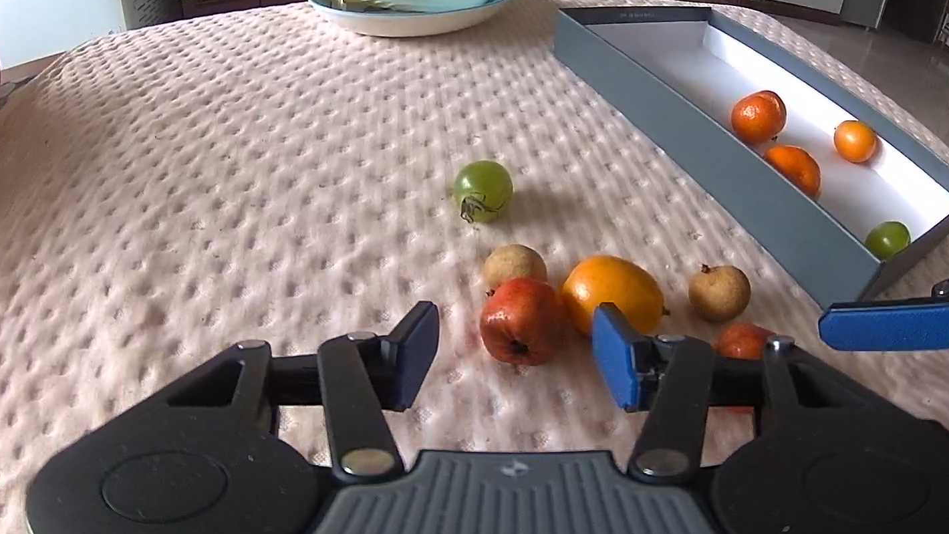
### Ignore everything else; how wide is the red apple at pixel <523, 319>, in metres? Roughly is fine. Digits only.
0.03

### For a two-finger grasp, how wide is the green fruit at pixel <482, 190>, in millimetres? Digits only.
28

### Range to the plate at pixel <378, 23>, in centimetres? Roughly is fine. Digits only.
38

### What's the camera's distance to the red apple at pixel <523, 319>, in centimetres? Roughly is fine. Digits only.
16

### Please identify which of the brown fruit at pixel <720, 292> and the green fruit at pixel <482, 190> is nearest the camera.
brown fruit

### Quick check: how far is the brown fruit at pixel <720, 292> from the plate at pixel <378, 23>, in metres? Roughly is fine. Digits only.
0.33

